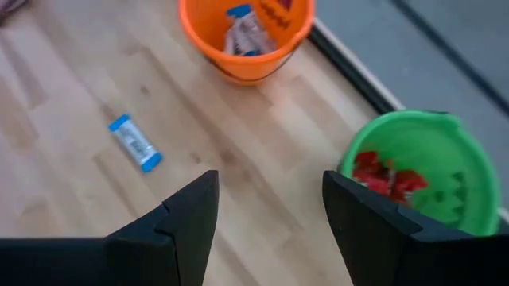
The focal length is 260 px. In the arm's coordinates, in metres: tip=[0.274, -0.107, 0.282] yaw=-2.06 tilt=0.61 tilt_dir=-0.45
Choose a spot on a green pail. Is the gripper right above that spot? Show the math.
Green pail: pixel (421, 171)
Where the gripper would land: (265, 202)
Error right in the image ≈ 0.210 m
Error up in the image ≈ 0.037 m
Image right, in the arm's axes = (cos(yaw), sin(yaw)) = (cos(-2.06), sin(-2.06)) = (-0.470, -0.883)
Image up, in the arm's axes = (-sin(yaw), cos(yaw)) = (0.883, -0.470)
Move = error right × image right + error up × image up = 0.210 × (-0.470, -0.883) + 0.037 × (0.883, -0.470) = (-0.066, -0.203) m
Target = tip + move = (0.274, -0.107) + (-0.066, -0.203) = (0.208, -0.310) m
Length of the move = √((-0.066)² + (-0.203)²) = 0.213 m
Lined up (within 0.02 m)? 0.213 ≥ 0.02, so no
